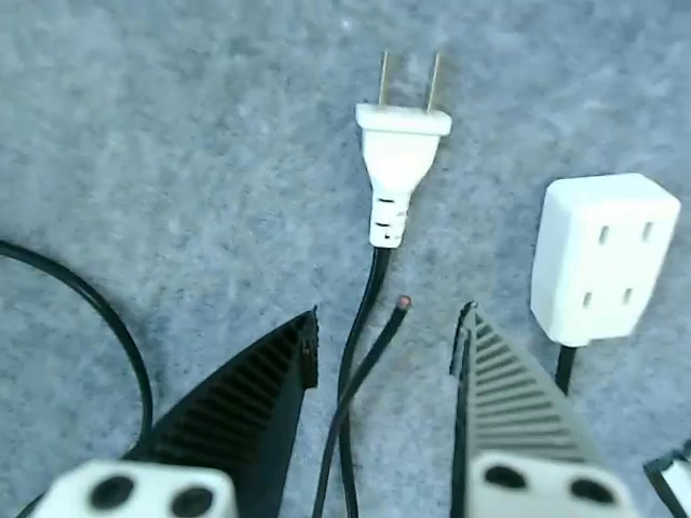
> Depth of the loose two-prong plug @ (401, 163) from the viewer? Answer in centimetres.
12.8 centimetres.
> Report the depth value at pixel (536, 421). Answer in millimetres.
88 millimetres.
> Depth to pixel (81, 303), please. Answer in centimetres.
15.3 centimetres.
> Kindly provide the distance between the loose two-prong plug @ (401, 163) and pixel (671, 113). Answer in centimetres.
7.5 centimetres.
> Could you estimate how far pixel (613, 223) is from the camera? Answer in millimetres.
130 millimetres.
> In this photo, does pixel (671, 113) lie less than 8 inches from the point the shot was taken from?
Yes.
